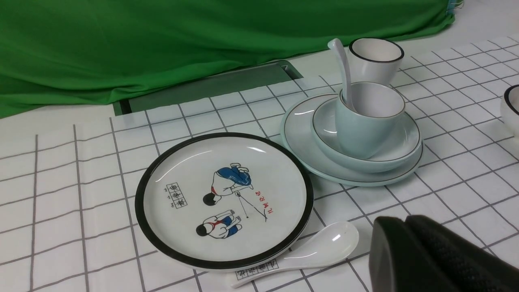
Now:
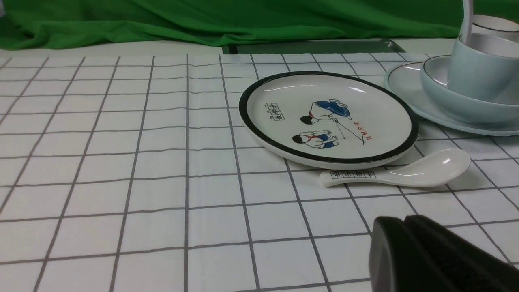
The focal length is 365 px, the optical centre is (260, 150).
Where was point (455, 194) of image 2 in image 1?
[351, 263]
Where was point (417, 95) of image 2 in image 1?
[311, 143]
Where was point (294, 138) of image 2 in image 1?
[198, 229]
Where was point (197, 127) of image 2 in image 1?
[94, 235]
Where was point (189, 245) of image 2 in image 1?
out of view
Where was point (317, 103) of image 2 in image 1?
[218, 172]
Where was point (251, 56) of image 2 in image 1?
[146, 113]
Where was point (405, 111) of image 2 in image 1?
[300, 174]
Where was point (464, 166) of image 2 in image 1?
[354, 241]
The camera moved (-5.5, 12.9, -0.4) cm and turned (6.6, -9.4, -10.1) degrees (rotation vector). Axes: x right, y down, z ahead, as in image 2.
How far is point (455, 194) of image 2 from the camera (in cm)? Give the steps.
In image 1: (351, 263)
Lens distortion: small
Without the rotation = (351, 263) rotated by (-6.6, 9.4, 10.1) degrees = (396, 340)
Shift in y = 340 - 194 = 146 px
Pixels from centre = 340 - 150 = 190 px
Depth = (focal length × move down - pixels from centre × move ahead) / shift = (365 × 12.9 - 190 × (-0.4)) / 146 = (4708.5 - (-76)) / 146 = 4784.5 / 146 = 32.8 cm
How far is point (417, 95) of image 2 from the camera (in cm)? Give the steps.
In image 1: (311, 143)
Lens distortion: small
Without the rotation = (311, 143) rotated by (-6.6, 9.4, 10.1) degrees = (371, 200)
Shift in y = 200 - 95 = 105 px
Pixels from centre = 200 - 150 = 50 px
Depth = (focal length × move down - pixels from centre × move ahead) / shift = (365 × 12.9 - 50 × (-0.4)) / 105 = (4708.5 - (-20)) / 105 = 4728.5 / 105 = 45.0 cm
